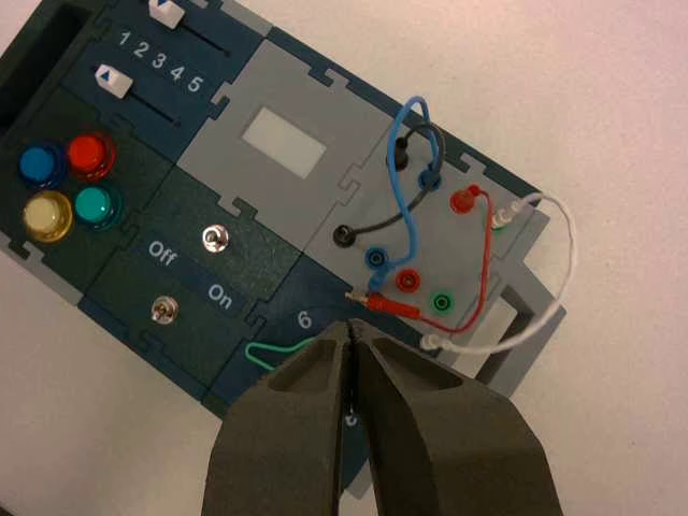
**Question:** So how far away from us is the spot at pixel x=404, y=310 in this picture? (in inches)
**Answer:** 10.0 inches.

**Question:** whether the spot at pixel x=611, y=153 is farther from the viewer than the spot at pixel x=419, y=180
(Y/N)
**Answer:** Y.

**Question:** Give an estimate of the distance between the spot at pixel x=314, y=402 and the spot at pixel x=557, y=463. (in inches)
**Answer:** 12.9 inches.

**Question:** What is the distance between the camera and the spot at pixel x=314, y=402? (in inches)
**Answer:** 3.3 inches.

